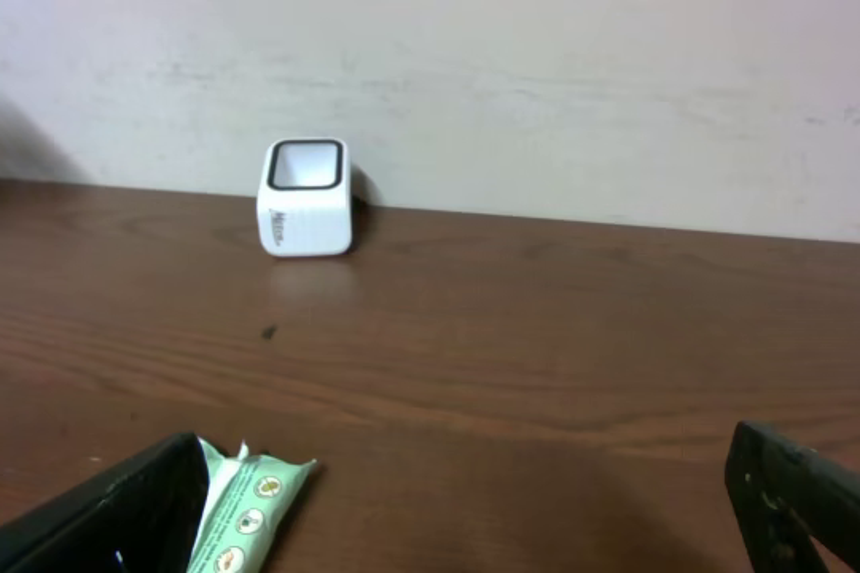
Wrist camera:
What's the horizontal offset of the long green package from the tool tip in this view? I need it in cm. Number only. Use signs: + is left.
9.9
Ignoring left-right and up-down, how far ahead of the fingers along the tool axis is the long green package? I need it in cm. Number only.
11.4
